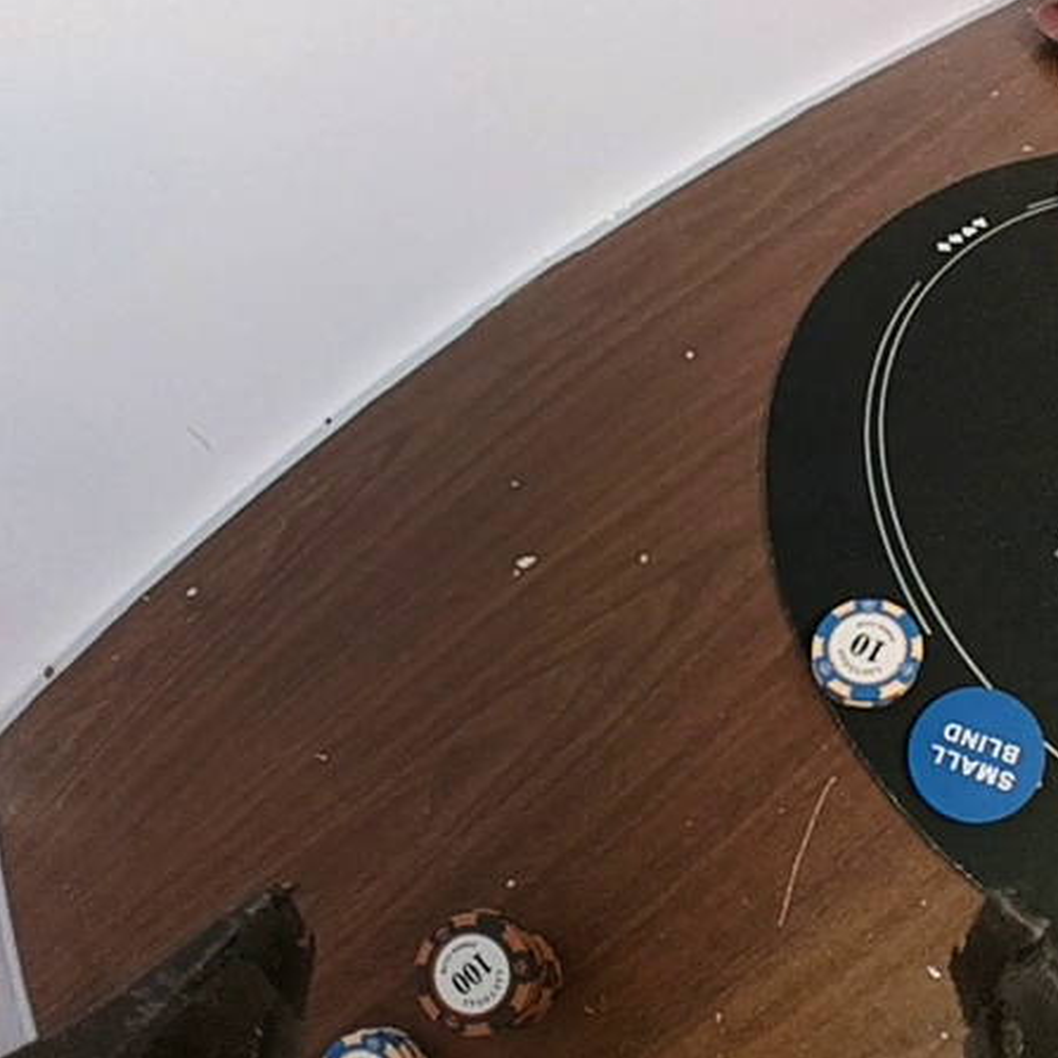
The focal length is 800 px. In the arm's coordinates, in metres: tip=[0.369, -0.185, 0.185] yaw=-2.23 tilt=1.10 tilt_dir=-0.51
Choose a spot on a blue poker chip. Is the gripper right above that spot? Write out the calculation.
Blue poker chip: at (869, 642)
Spot straight below the gripper: (780, 1010)
Error right in the image ≈ 0.043 m
Error up in the image ≈ 0.124 m
Image right, in the arm's axes = (cos(yaw), sin(yaw)) = (cos(-2.23), sin(-2.23)) = (-0.612, -0.790)
Image up, in the arm's axes = (-sin(yaw), cos(yaw)) = (0.790, -0.612)
Move = error right · image right + error up · image up = 0.043 · (-0.612, -0.790) + 0.124 · (0.790, -0.612) = (0.072, -0.110) m
Goal = tip + move = (0.369, -0.185) + (0.072, -0.110) = (0.441, -0.295) m
Distance to move = √(0.072² + (-0.110)²) = 0.131 m
Lined up (within 0.02 m)? 0.131 ≥ 0.02, so no
